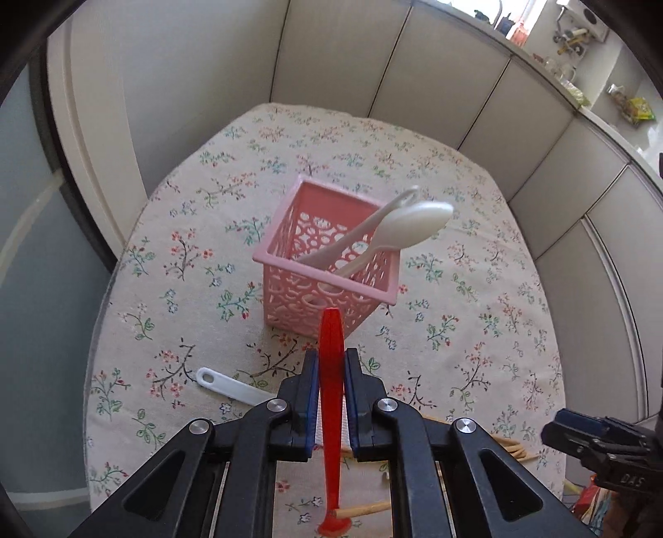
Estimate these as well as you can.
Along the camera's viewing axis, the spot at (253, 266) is 9.2 inches out.
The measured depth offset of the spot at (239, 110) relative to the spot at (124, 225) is 16.1 inches.
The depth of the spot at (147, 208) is 8.6 inches.
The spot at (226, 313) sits 8.1 inches from the camera.
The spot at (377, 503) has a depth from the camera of 6.1 inches.
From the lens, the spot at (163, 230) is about 8.6 inches away.
